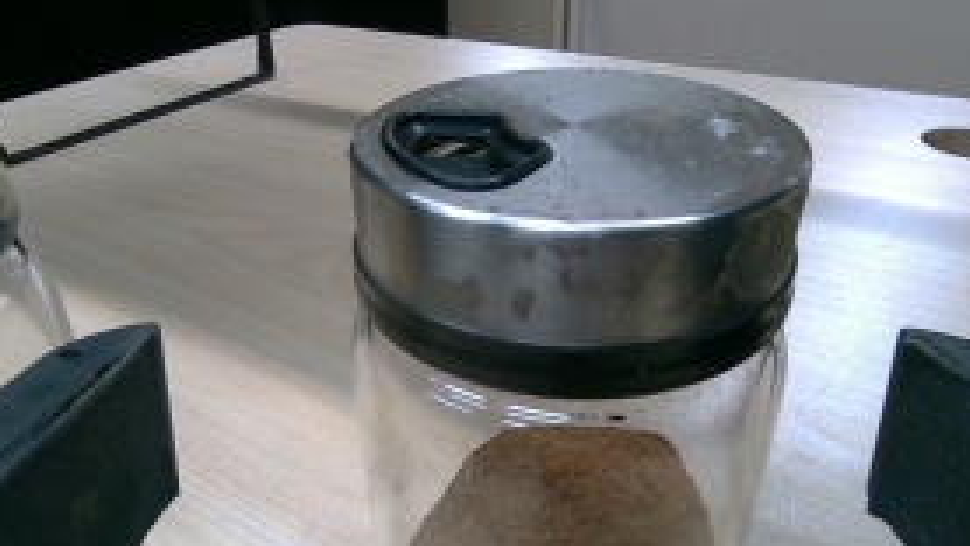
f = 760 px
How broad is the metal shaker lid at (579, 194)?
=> 4.8 cm.
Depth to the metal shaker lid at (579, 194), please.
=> 7.8 cm.
